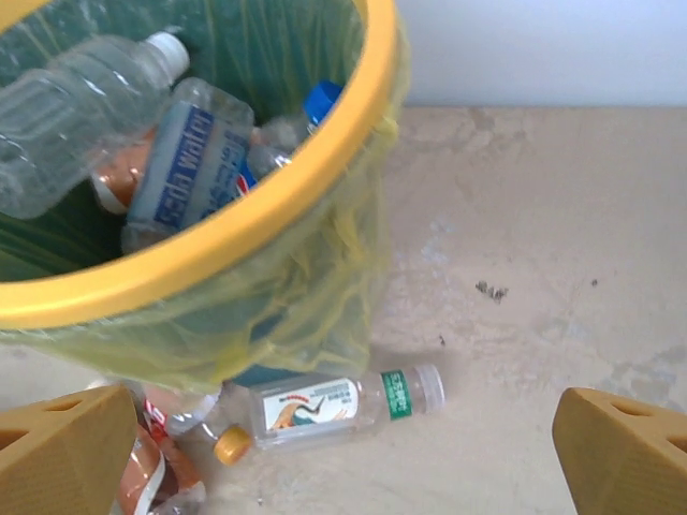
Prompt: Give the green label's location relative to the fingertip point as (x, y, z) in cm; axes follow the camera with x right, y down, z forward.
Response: 4.9, 8.9, 25.9

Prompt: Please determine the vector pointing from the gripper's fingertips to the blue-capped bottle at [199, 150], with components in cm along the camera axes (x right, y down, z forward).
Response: -9.0, -10.0, 17.2

